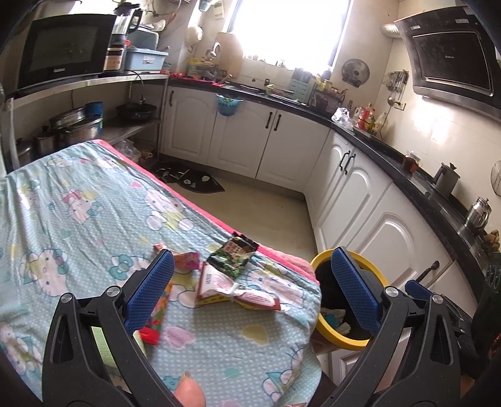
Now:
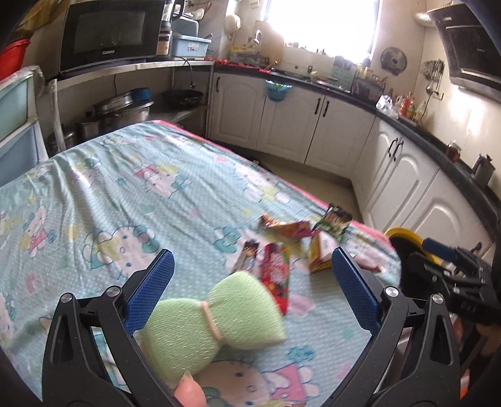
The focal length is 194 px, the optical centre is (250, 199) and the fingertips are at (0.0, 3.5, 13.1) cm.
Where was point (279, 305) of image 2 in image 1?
[146, 335]
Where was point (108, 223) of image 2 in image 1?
[37, 245]
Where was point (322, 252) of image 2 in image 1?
[202, 288]
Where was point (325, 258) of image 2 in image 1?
[204, 295]
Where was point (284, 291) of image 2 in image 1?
[152, 323]
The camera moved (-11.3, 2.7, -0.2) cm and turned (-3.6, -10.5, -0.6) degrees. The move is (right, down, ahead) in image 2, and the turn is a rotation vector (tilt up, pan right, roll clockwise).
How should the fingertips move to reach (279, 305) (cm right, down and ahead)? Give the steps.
Same point in image 1: (146, 335)
Lens distortion: too large to triangulate
Depth ≈ 17.5 cm
Right of the camera ≈ 2.9 cm
Down from the camera ≈ 10.8 cm
From the fingertips = (right, down, depth) - fingertips = (2.9, 10.8, 17.5) - (0.0, 3.5, 13.1) = (2.9, 7.3, 4.4) cm
Between the fingers? no
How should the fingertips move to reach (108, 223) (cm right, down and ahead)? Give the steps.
Same point in image 1: (37, 245)
Lens distortion: too large to triangulate
Depth ≈ 23.0 cm
Right of the camera ≈ -21.2 cm
Down from the camera ≈ 3.6 cm
From the fingertips = (right, down, depth) - fingertips = (-21.2, 3.6, 23.0) - (0.0, 3.5, 13.1) = (-21.2, 0.1, 9.9) cm
Between the fingers? no
